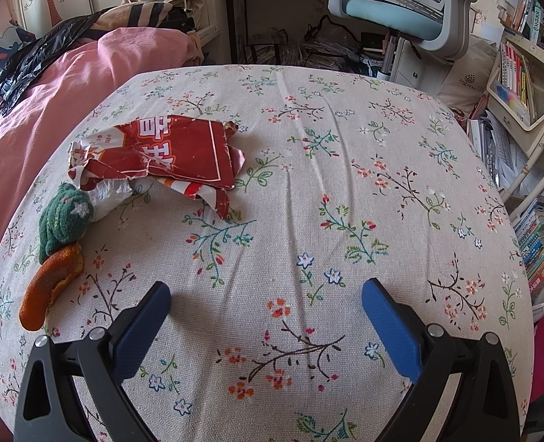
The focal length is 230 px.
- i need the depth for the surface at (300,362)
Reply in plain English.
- The estimated depth of the surface at (300,362) from the camera is 9.2 centimetres.
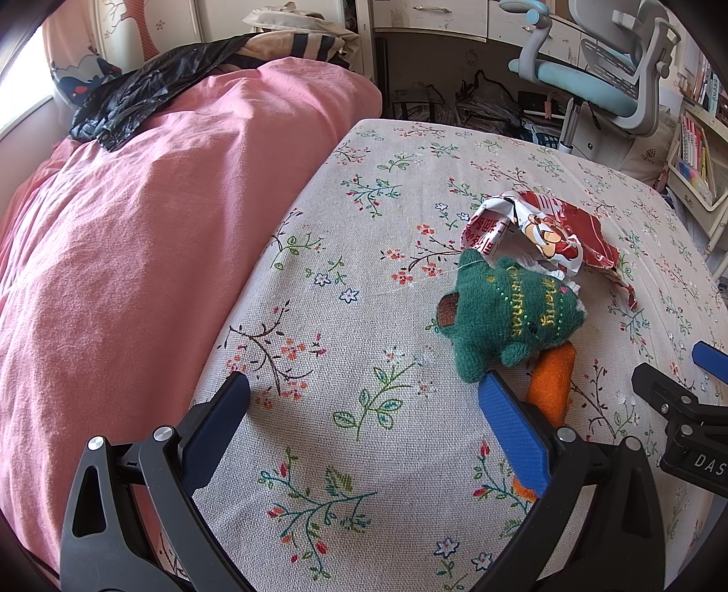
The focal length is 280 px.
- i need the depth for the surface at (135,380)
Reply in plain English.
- The estimated depth of the surface at (135,380) from the camera is 9.6 centimetres.
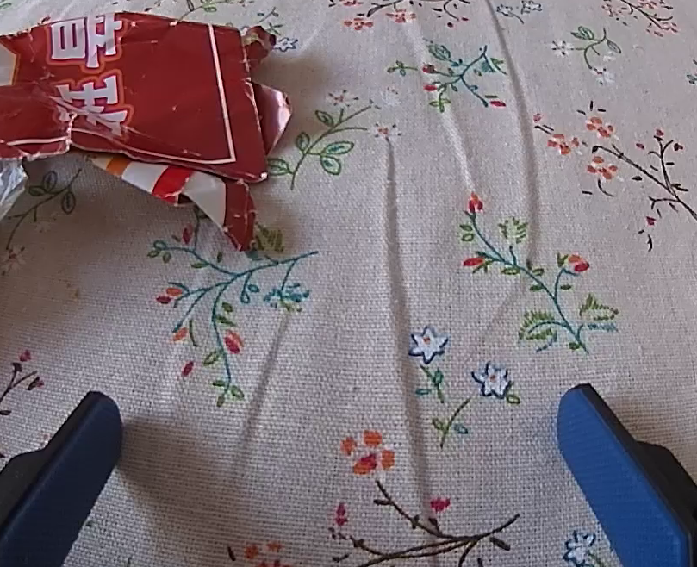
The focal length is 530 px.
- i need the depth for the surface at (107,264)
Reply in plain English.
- The estimated depth of the surface at (107,264) from the camera is 13.5 centimetres.
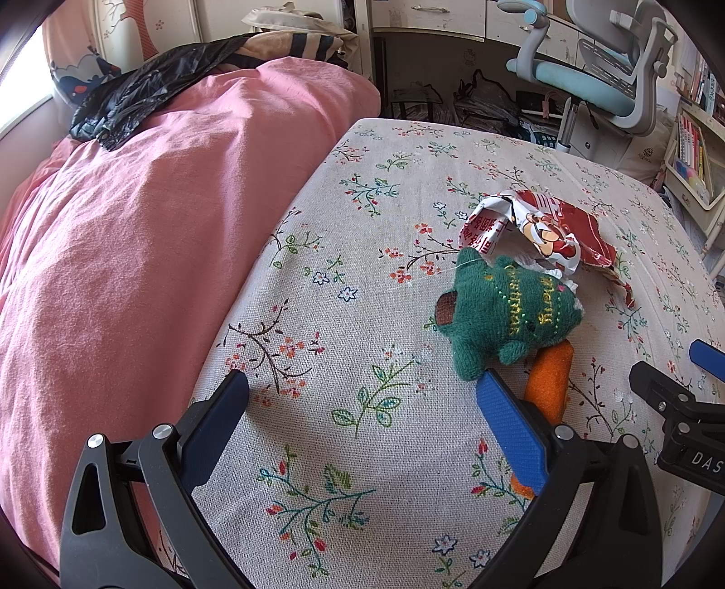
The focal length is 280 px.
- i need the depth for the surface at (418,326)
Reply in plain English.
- The estimated depth of the surface at (418,326) from the camera is 12.9 centimetres.
